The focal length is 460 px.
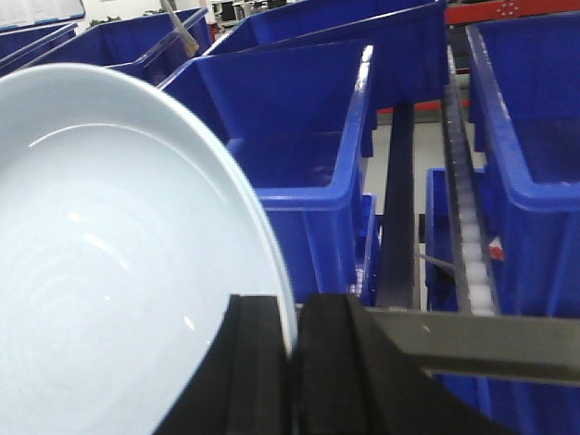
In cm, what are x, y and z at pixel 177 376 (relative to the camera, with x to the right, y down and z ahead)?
(-3.8, 5.3, 15.7)

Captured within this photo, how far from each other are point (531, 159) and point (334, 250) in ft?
1.349

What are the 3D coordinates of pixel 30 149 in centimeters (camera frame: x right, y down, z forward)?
(-10.2, -2.7, 18.1)

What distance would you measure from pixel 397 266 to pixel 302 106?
1.456 ft

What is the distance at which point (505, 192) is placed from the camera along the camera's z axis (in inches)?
16.66

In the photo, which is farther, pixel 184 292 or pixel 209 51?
pixel 209 51

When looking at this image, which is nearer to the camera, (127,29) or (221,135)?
(221,135)

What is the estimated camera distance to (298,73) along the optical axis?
0.838 metres

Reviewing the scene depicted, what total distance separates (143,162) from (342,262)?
35.3 centimetres

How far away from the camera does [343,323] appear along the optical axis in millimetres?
101

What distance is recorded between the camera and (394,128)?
31.88 inches

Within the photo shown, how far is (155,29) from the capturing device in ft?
4.304

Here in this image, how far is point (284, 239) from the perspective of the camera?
49.0 cm

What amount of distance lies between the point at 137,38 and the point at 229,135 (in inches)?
24.29

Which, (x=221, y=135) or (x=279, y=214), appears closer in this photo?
(x=279, y=214)

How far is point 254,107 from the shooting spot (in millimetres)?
898

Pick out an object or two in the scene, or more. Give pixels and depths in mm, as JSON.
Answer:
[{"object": "plates", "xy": [105, 272], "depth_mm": 172}]

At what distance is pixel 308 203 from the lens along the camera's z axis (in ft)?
1.454
